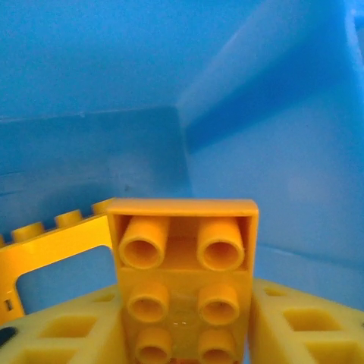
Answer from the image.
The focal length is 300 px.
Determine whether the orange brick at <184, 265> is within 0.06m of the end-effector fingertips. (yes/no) Yes
